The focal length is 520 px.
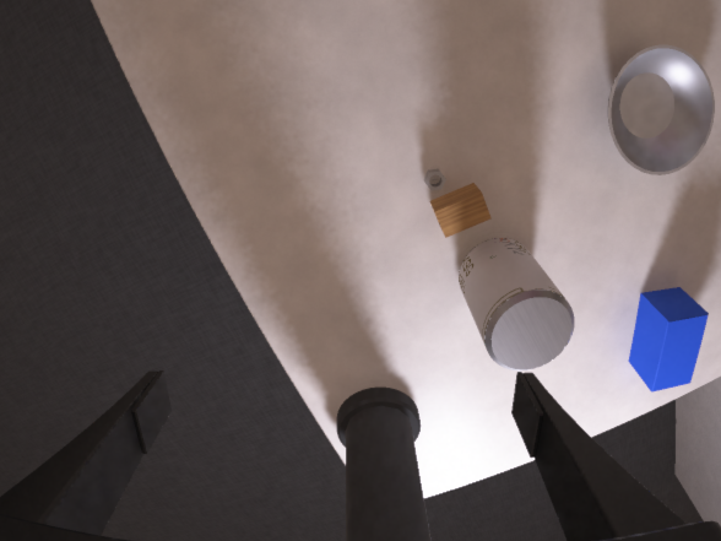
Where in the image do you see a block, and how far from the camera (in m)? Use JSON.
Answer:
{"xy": [460, 210], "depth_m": 0.425}

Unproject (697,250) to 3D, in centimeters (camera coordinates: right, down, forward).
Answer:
(35.9, -2.1, 48.1)

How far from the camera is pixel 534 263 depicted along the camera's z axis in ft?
1.384

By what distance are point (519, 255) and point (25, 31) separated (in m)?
1.250

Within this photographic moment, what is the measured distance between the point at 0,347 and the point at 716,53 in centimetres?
184.5

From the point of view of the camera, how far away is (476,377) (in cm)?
53.6

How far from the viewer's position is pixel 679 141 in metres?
0.414

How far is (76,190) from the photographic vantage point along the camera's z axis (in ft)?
3.901

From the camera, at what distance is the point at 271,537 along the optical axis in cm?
178.1

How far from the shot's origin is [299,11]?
37.8cm

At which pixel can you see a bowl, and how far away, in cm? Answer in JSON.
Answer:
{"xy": [661, 109], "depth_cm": 41.2}

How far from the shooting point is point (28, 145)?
3.703 feet

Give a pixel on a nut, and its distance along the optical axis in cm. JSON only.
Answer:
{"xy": [438, 184], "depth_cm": 43.9}

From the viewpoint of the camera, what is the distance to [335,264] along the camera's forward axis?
474 millimetres

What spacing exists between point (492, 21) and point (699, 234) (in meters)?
0.313

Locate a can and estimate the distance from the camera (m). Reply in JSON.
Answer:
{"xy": [515, 304], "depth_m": 0.371}

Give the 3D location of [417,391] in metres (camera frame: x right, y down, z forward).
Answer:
(0.060, 0.128, 0.541)

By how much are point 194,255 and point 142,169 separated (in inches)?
9.95
